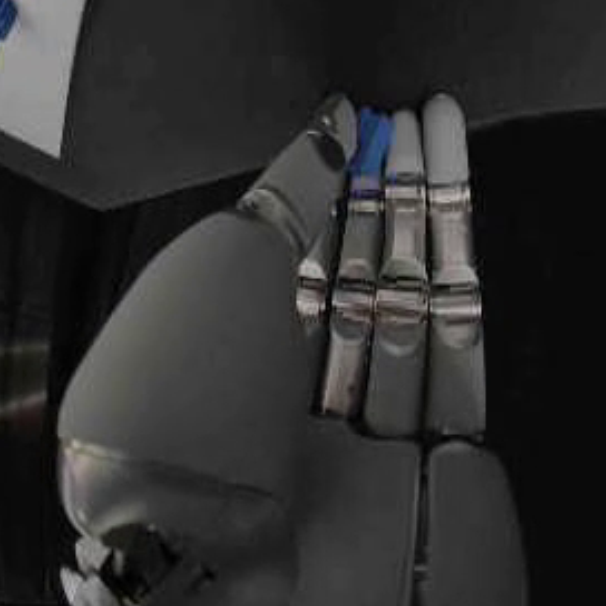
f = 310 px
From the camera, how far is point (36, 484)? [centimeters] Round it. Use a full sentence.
In this image, the depth of point (36, 484) is roughly 83cm.
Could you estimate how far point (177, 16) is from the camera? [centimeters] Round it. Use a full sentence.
The depth of point (177, 16) is 9cm.
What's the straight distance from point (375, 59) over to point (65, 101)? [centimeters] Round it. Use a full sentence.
The distance from point (375, 59) to point (65, 101) is 20cm.
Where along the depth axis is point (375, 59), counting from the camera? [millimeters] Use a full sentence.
The distance from the camera to point (375, 59) is 101mm.
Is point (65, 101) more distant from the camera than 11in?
no
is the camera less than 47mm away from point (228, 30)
no
